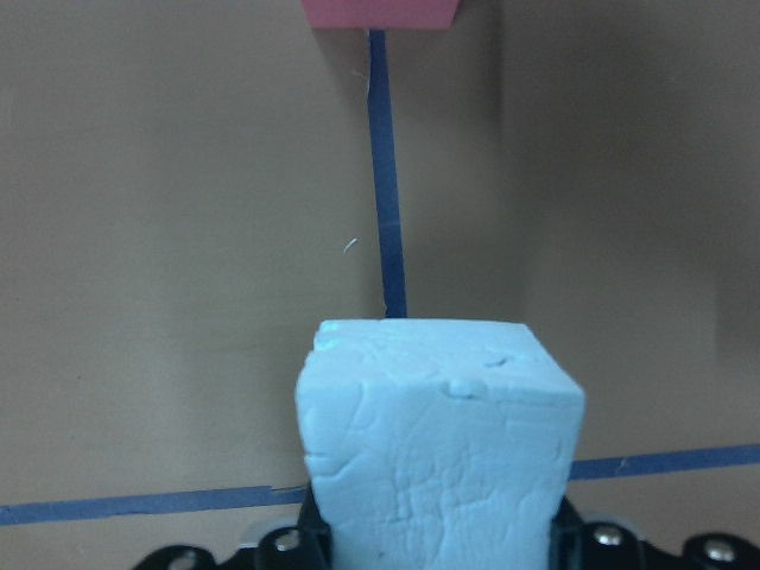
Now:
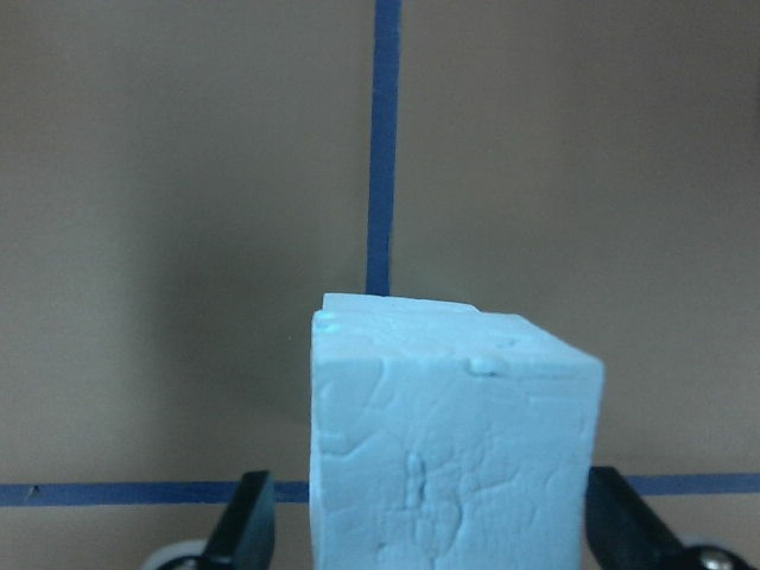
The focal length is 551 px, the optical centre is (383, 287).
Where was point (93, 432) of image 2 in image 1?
[674, 407]
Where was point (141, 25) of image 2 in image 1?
[728, 47]
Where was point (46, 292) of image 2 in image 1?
[641, 286]
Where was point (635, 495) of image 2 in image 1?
on the gripper
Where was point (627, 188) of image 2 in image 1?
out of view
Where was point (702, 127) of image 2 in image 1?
out of view
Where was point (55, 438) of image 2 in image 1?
[641, 415]
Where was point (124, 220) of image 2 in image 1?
[708, 216]
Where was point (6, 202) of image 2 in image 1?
[611, 211]
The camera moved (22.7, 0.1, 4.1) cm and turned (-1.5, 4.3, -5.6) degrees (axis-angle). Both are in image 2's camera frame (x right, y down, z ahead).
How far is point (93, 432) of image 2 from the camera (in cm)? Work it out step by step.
Same point in image 1: (674, 407)
Lens distortion: small
Without the rotation = (674, 407) rotated by (1.5, -4.3, 5.6) degrees = (610, 413)
Parallax in x = 610 - 93 = 517 px
Pixels from centre = 610 - 383 = 227 px
Depth = (focal length * move right - pixels from centre * move ahead) / parallax = (551 * 22.7 - 227 * 4.1) / 517 = (12507.7 - 930.7) / 517 = 11577 / 517 = 22.4 cm
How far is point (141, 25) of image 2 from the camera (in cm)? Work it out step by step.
Same point in image 1: (728, 47)
Lens distortion: small
Without the rotation = (728, 47) rotated by (1.5, -4.3, 5.6) degrees = (698, 73)
Parallax in x = 698 - 141 = 557 px
Pixels from centre = 698 - 383 = 315 px
Depth = (focal length * move right - pixels from centre * move ahead) / parallax = (551 * 22.7 - 315 * 4.1) / 557 = (12507.7 - 1291.5) / 557 = 11216.2 / 557 = 20.1 cm
